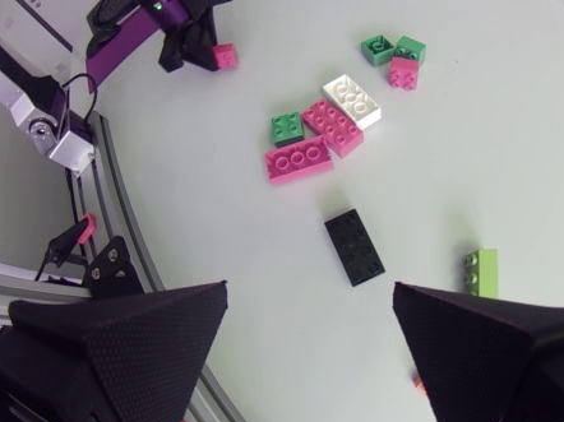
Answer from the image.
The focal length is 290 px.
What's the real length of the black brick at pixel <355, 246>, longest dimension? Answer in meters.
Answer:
0.063 metres.
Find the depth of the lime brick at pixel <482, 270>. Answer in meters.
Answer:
0.210 metres.
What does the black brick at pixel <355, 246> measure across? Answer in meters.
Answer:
0.032 metres.
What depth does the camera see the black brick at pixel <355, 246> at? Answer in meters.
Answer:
0.250 metres.
